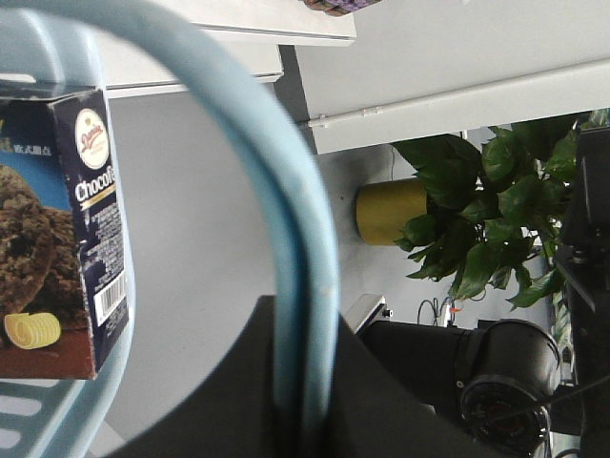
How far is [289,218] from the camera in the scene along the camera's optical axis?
81 mm

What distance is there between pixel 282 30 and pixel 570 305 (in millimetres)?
685

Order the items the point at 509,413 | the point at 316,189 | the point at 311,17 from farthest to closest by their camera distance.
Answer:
the point at 311,17 > the point at 509,413 > the point at 316,189

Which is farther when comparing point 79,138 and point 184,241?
point 184,241

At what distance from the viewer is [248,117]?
75mm

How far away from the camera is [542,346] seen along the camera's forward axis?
377 millimetres

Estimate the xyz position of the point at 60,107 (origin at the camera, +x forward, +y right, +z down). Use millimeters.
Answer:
(190, -94, -42)

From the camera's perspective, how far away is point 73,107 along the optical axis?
0.644 feet

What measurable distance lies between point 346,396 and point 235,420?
0.77 inches

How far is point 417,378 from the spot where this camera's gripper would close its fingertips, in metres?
0.299

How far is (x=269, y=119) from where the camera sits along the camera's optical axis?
0.077 metres

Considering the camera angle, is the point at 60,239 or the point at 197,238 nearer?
the point at 60,239

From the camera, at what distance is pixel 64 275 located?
18.9 cm

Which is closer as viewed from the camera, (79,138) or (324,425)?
(324,425)

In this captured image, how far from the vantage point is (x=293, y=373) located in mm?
83

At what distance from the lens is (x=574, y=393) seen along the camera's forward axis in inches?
13.17

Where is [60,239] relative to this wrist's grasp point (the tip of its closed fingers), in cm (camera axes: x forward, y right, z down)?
(6.7, -9.3, -1.9)

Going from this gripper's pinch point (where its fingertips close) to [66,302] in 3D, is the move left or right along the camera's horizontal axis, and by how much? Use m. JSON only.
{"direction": "left", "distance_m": 0.093}

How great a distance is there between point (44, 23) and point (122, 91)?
76.7 centimetres

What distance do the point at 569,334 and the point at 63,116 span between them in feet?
1.227

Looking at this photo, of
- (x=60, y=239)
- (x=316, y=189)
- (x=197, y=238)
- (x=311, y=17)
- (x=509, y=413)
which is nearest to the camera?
(x=316, y=189)

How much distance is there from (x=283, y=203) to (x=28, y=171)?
0.479ft

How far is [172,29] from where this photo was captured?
0.075 metres

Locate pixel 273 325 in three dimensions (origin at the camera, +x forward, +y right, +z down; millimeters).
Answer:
(96, -4, 23)

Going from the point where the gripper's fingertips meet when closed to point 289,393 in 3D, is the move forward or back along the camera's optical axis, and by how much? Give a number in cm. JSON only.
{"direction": "back", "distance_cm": 3.7}

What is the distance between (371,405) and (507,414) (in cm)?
38.7

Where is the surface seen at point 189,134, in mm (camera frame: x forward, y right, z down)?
(1195, -269, -198)
